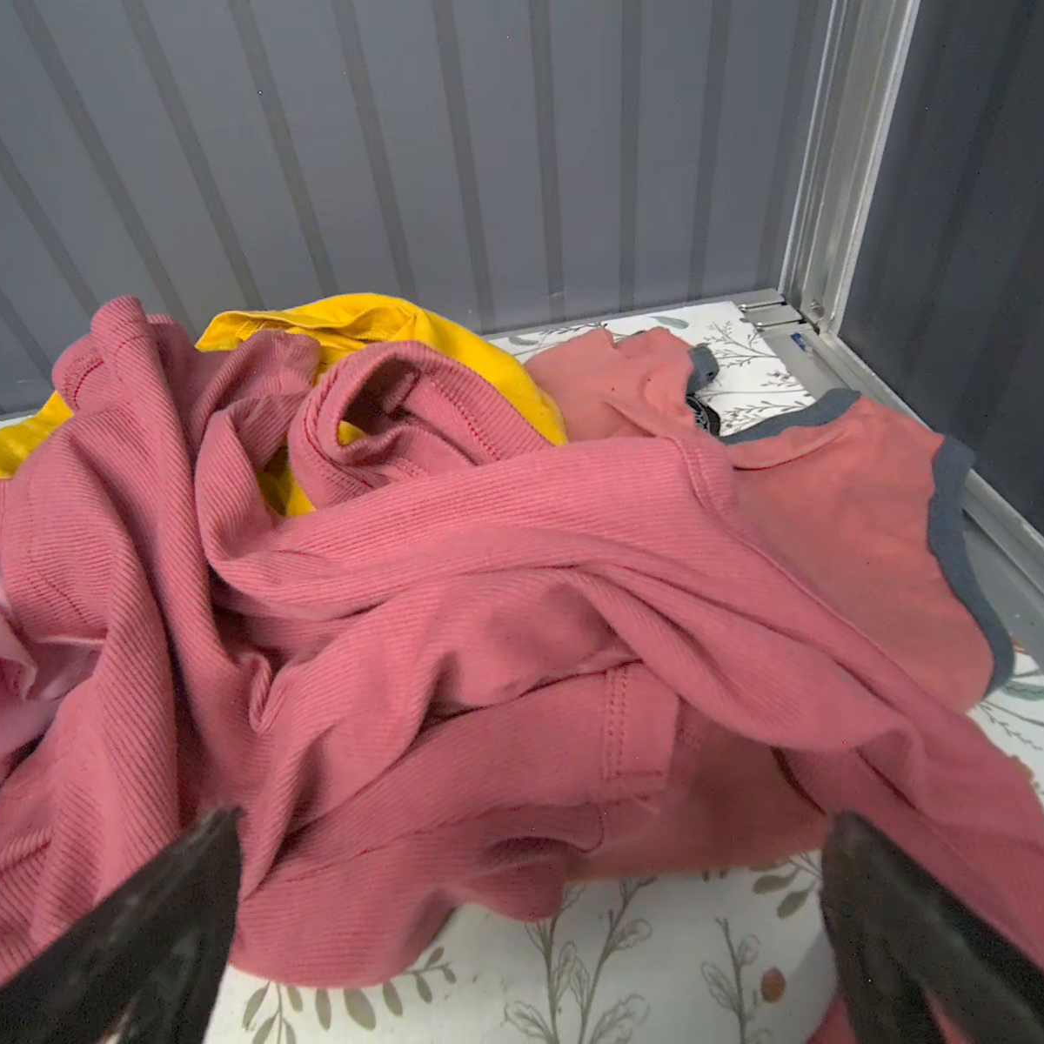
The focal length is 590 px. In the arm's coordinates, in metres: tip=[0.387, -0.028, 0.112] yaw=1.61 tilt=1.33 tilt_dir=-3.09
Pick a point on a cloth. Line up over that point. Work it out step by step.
Cloth: at (444, 668)
Spot straight below the gripper: (559, 1007)
Error right in the picture ≈ -0.024 m
Error up in the picture ≈ 0.052 m
Picture right, in the arm's axes = (cos(yaw), sin(yaw)) = (cos(1.61), sin(1.61)) = (-0.039, 0.999)
Picture up, in the arm's axes = (-sin(yaw), cos(yaw)) = (-0.999, -0.039)
Move = error right * picture right + error up * picture up = -0.024 * (-0.039, 0.999) + 0.052 * (-0.999, -0.039) = (-0.051, -0.026) m
Goal = tip + move = (0.387, -0.028) + (-0.051, -0.026) = (0.336, -0.054) m
Length of the move = sqrt((-0.051)^2 + (-0.026)^2) = 0.057 m
Lined up before moving (within 0.02 m)? 0.057 >= 0.02, so no
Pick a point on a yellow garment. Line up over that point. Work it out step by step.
Yellow garment: at (351, 320)
Spot straight below the gripper: (559, 1007)
Error right in the picture ≈ -0.100 m
Error up in the picture ≈ 0.275 m
Picture right, in the arm's axes = (cos(yaw), sin(yaw)) = (cos(1.61), sin(1.61)) = (-0.039, 0.999)
Picture up, in the arm's axes = (-sin(yaw), cos(yaw)) = (-0.999, -0.039)
Move = error right * picture right + error up * picture up = -0.100 * (-0.039, 0.999) + 0.275 * (-0.999, -0.039) = (-0.271, -0.111) m
Goal = tip + move = (0.387, -0.028) + (-0.271, -0.111) = (0.116, -0.139) m
Length of the move = sqrt((-0.271)^2 + (-0.111)^2) = 0.293 m
Lined up before moving (within 0.02 m)? 0.293 >= 0.02, so no
